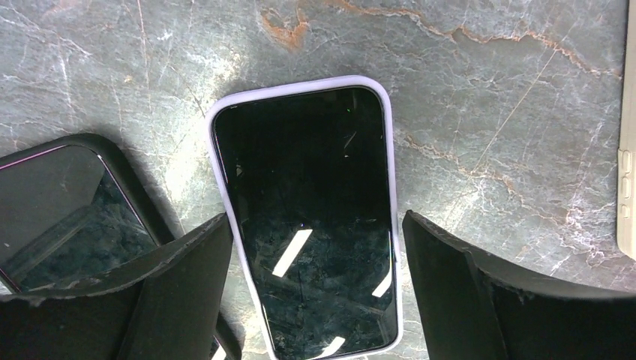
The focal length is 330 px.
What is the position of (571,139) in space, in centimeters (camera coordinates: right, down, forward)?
(11.8, -2.0, 15.3)

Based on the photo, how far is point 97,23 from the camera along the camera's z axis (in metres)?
0.12

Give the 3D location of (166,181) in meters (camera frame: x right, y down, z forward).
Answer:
(-0.071, 0.000, 0.147)

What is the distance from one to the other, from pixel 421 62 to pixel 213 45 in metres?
0.09

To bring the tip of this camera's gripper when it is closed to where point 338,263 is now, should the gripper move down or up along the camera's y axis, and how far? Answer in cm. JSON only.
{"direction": "down", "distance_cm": 2.2}

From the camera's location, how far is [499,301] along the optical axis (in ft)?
0.23

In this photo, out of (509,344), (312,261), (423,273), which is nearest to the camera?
(509,344)

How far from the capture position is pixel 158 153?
5.61 inches

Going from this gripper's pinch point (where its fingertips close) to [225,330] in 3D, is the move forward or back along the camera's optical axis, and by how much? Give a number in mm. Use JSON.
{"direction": "forward", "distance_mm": 29}

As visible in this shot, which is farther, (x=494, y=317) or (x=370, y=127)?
(x=370, y=127)

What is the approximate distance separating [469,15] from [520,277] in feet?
0.35

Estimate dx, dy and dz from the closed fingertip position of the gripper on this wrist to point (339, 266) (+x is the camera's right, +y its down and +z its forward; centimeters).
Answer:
(1.0, 2.3, 0.9)

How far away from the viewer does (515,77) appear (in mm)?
140

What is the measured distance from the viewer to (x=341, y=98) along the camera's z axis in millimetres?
129

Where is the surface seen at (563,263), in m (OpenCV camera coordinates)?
(0.137, 0.047, 0.182)

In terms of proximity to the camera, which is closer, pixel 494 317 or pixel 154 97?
pixel 494 317

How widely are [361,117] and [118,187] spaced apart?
106mm

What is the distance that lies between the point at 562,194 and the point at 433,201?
0.07 meters

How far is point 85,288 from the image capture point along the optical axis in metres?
0.07

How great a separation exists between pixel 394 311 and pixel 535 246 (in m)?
0.09

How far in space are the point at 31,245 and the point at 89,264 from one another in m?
0.02

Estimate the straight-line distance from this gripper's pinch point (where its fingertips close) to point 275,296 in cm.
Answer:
4.7

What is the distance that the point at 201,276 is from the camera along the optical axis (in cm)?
10.7

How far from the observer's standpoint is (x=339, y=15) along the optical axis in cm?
12.7

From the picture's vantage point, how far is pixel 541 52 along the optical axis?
13.7 cm

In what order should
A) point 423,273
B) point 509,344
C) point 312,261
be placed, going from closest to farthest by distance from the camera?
point 509,344 → point 423,273 → point 312,261
